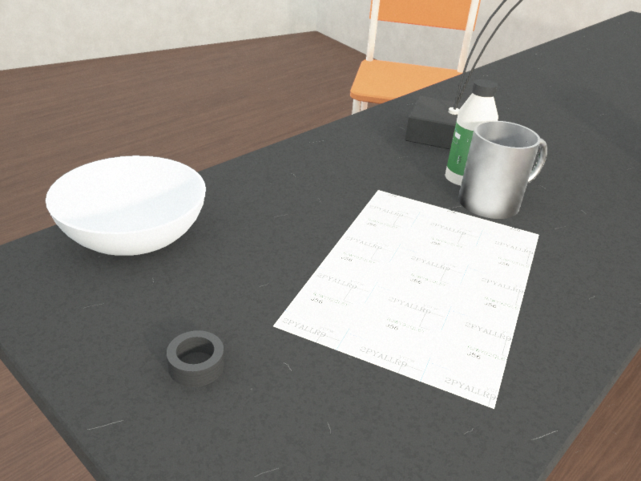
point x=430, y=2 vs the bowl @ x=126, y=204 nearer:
the bowl @ x=126, y=204
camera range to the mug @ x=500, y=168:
70.5 cm
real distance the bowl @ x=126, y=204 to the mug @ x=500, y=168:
44.7 cm
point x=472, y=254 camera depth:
67.6 cm
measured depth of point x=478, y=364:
53.4 cm
